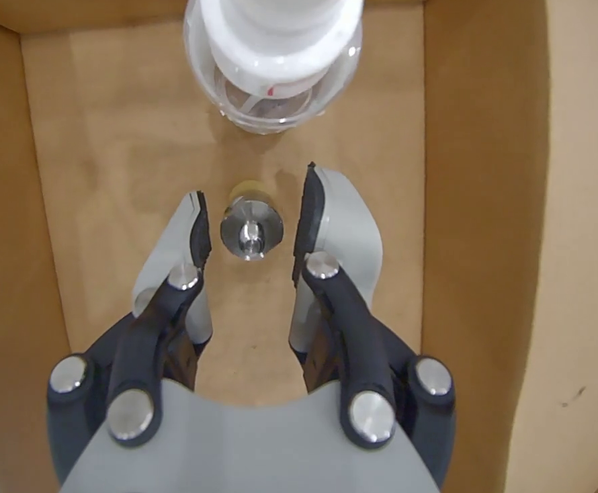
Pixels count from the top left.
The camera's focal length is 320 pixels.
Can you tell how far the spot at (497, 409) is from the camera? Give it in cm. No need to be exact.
15cm.
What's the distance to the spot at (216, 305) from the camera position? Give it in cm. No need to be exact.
18cm.
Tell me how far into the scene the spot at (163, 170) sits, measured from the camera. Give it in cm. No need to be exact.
16cm.
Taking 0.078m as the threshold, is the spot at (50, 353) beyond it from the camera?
Yes.
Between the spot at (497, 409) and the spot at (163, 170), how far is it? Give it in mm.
190mm.
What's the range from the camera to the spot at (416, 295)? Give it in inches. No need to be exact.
8in.
